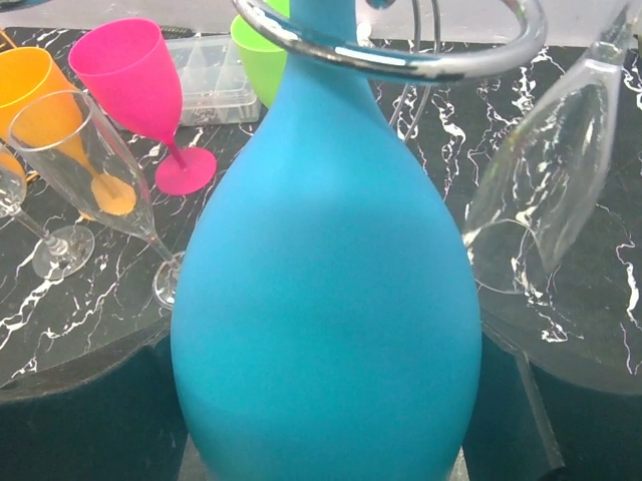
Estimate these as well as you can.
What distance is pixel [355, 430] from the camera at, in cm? About 8.2 cm from the camera.
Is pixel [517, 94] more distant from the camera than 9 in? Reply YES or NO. YES.
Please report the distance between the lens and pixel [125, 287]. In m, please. The camera is 0.448 m from pixel [125, 287].
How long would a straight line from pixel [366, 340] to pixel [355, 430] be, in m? I'd say 0.018 m.
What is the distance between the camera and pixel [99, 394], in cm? 7.4 cm or so.
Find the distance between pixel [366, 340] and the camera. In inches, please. It's about 3.1 in away.
